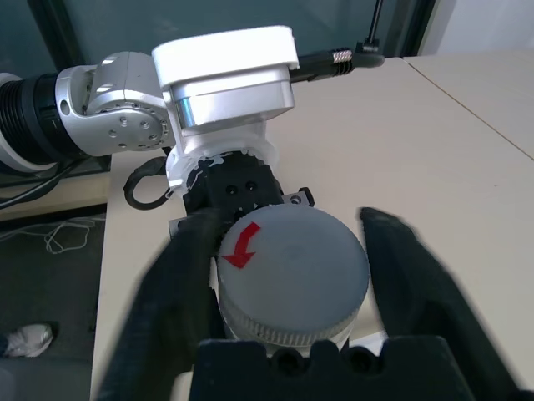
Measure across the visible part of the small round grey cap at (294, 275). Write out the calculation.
Physical size ≈ 4.9 cm
Endpoints: (219, 275), (369, 275)
Size in pixels = 369 - 219 = 150 px
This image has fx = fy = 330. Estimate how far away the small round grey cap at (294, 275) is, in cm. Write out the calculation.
Depth = focal length * physical size / size in pixels = 330 * 4.9 / 150 = 10.8 cm
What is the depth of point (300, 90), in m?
0.587
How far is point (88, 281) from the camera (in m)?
1.121
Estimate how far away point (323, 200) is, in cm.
38.1
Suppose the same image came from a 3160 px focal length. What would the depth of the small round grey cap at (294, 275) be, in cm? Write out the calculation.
Depth = focal length * physical size / size in pixels = 3160 * 4.9 / 150 = 103.2 cm
